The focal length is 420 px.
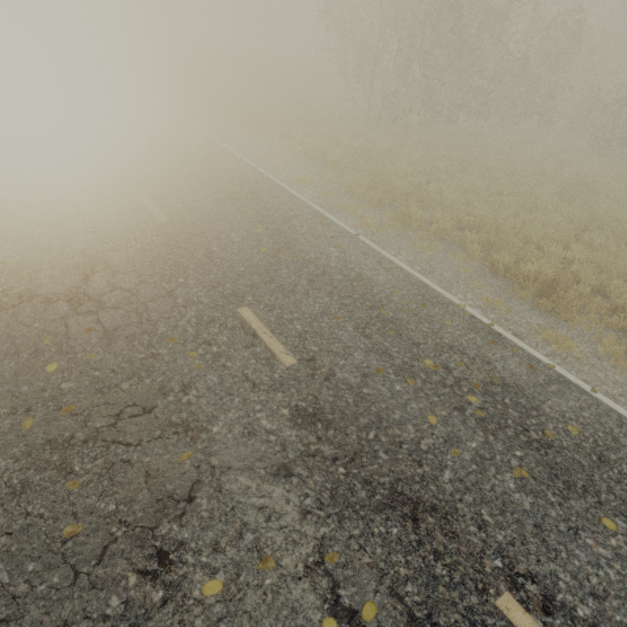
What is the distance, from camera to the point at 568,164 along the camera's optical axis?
54.8ft

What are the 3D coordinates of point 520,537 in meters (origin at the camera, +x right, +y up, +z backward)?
(2.01, -2.18, -3.71)

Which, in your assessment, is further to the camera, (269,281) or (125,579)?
(269,281)

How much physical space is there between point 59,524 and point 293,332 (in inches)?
137

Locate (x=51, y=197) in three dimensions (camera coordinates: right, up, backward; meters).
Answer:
(-5.32, 2.32, -9.53)

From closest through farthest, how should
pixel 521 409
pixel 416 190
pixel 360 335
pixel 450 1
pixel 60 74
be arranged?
pixel 521 409, pixel 360 335, pixel 416 190, pixel 450 1, pixel 60 74

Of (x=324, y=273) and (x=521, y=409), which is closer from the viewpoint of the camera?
(x=521, y=409)

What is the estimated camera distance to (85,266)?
734 cm

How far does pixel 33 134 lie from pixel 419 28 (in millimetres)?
14415

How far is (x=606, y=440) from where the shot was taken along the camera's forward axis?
488 centimetres

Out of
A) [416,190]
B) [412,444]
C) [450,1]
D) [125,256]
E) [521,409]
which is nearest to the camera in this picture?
[412,444]

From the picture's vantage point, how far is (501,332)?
682 cm

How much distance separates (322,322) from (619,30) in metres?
31.4

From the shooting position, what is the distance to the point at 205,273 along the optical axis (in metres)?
7.41

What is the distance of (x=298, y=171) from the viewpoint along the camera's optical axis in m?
13.6

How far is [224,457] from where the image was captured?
14.3 feet

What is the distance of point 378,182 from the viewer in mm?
12434

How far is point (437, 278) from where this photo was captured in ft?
28.0

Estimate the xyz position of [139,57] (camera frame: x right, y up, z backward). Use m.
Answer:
(-9.84, 14.62, -27.07)

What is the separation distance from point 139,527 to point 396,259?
22.2 ft

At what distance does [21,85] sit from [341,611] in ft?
69.5

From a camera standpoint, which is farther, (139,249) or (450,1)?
(450,1)

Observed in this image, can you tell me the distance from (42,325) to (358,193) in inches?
333
